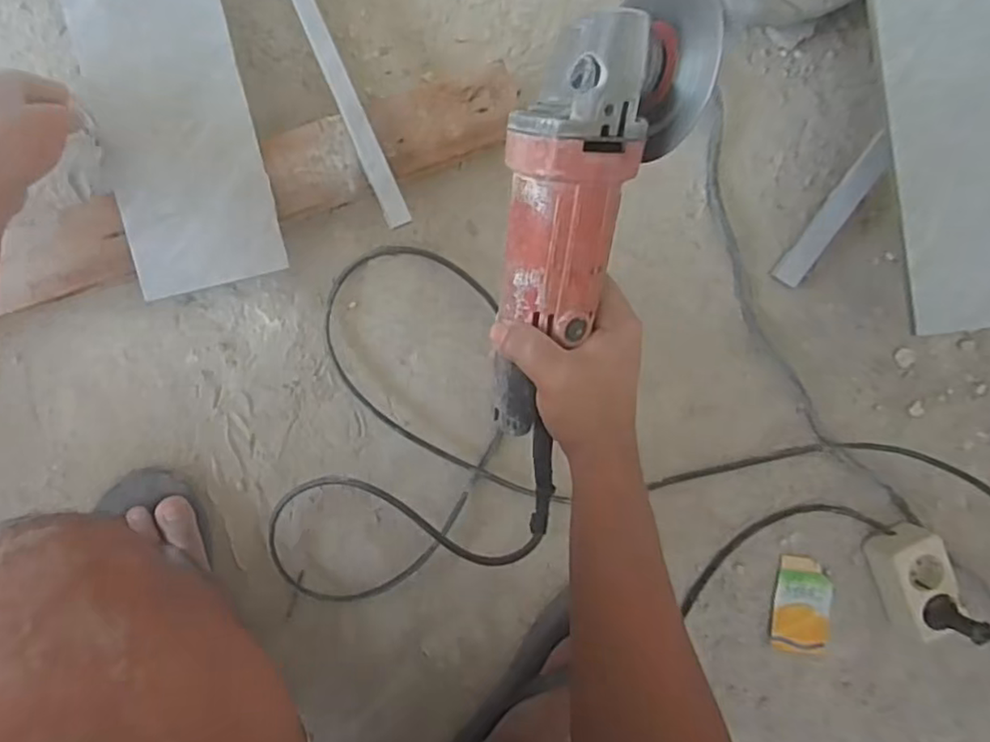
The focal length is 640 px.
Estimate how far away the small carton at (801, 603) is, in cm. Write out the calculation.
Edges: (806, 556), (796, 651)
Physical span ≈ 9.9 cm
Span in pixels = √((806 − 796)² + (651 − 556)²) = 96 px
Depth = focal length × physical span / span in pixels = 640 × 9.9 / 96 = 66.0 cm
